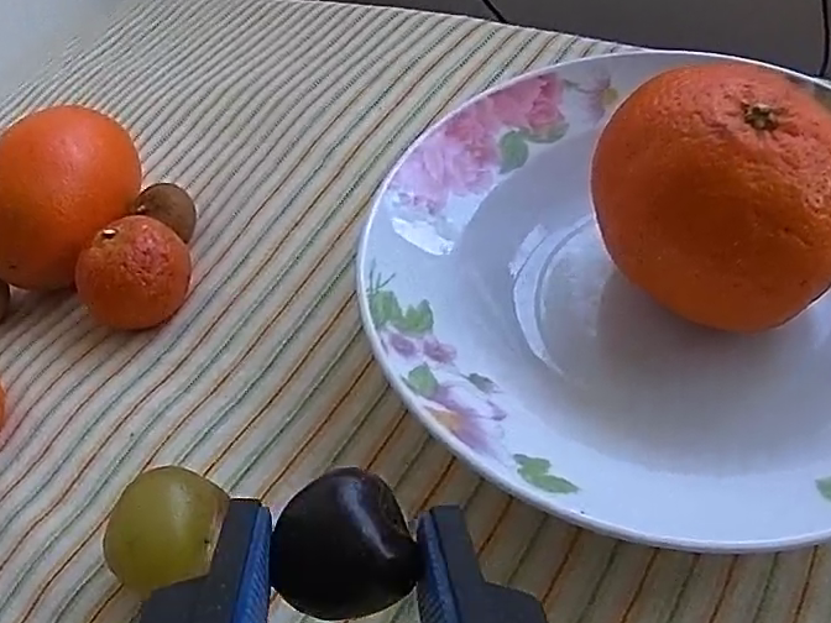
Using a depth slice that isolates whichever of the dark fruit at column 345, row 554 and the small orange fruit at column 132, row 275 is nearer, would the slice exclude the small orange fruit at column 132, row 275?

yes

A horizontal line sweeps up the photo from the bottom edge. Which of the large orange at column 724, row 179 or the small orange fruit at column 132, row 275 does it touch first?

the small orange fruit

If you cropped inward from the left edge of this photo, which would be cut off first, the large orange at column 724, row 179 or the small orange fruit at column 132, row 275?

the small orange fruit

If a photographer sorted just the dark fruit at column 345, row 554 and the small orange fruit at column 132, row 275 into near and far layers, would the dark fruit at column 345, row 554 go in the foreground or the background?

the foreground

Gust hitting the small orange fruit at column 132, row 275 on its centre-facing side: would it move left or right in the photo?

left

